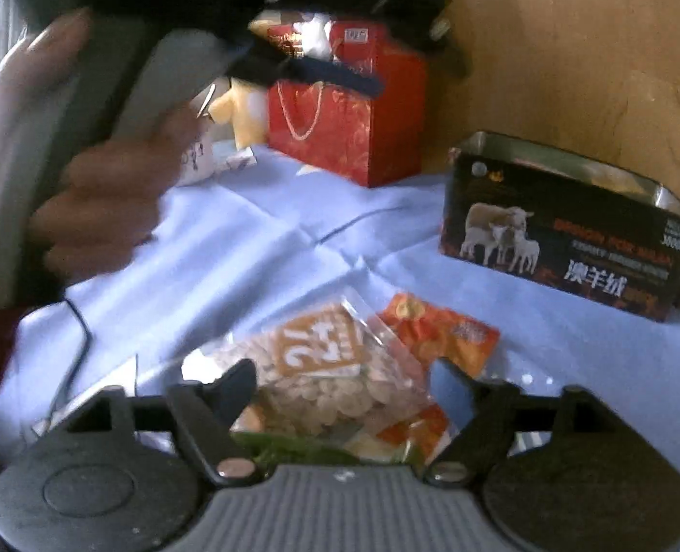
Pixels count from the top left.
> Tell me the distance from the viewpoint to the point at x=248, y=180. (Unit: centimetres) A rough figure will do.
Looks like 41 centimetres.
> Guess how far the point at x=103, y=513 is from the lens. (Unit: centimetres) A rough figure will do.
I'd estimate 4 centimetres.
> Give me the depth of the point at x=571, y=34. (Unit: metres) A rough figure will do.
Around 0.25 metres.
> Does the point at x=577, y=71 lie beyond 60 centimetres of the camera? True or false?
false
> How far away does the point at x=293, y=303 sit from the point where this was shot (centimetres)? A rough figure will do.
Roughly 22 centimetres.
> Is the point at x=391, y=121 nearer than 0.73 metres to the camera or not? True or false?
true
